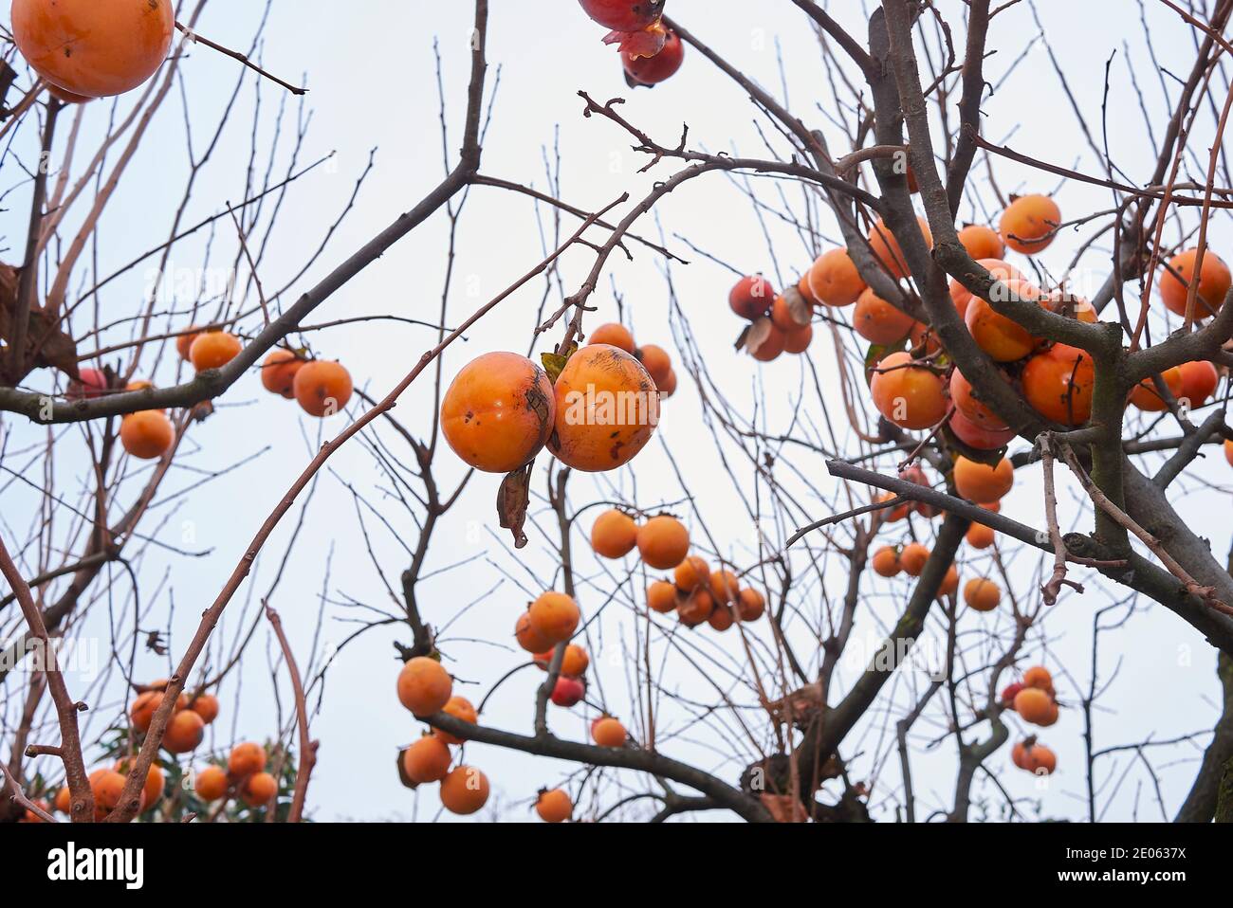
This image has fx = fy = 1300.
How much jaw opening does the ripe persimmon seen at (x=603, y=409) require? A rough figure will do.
around 71 millimetres
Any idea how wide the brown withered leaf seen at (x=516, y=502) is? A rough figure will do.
around 18 millimetres
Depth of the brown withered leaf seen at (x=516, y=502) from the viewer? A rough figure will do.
around 740 millimetres
